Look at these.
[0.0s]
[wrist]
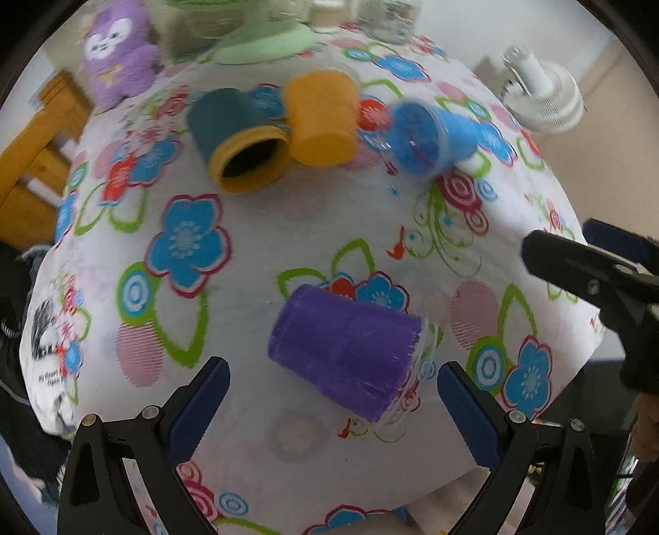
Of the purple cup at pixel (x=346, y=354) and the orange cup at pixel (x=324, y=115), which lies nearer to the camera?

The purple cup.

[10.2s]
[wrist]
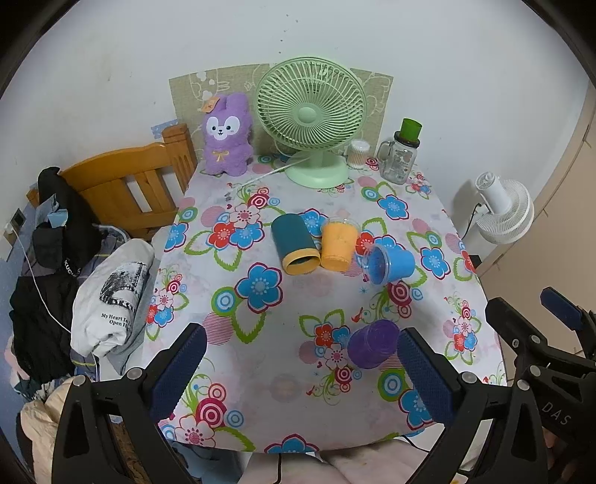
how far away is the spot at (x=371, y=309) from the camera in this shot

Roughly 386mm.

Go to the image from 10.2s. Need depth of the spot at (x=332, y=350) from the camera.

Roughly 346mm.

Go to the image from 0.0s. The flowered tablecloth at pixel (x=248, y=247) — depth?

Roughly 191mm.

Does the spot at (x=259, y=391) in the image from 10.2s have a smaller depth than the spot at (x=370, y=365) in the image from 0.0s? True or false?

False.

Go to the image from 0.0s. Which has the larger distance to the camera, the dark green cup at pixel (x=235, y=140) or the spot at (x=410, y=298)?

The spot at (x=410, y=298).

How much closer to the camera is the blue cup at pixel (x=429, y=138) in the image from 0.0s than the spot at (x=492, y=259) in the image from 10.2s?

917mm.

